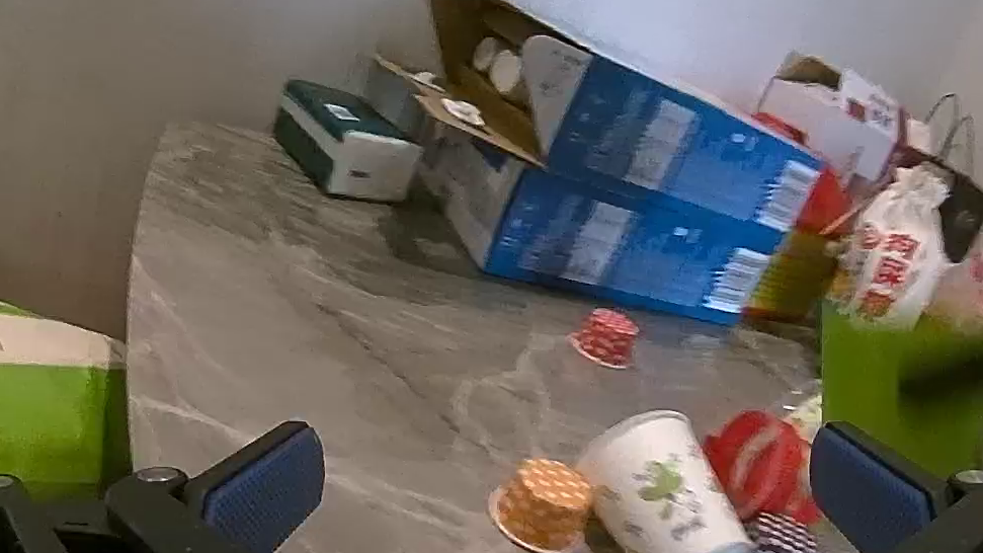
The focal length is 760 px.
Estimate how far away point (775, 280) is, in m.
0.846
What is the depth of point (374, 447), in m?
0.369
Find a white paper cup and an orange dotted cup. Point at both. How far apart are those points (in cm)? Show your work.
White paper cup: at (663, 503), depth ~ 34.5 cm
Orange dotted cup: at (545, 503), depth ~ 34.6 cm
Offset in the image plane ~ 5.6 cm
Depth offset = 34.6 - 34.5 = 0.1 cm
Straight-line distance = sqrt(offset in the image plane**2 + depth offset**2) = sqrt(5.6**2 + 0.1**2) = 5.6 cm
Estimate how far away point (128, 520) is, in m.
0.076
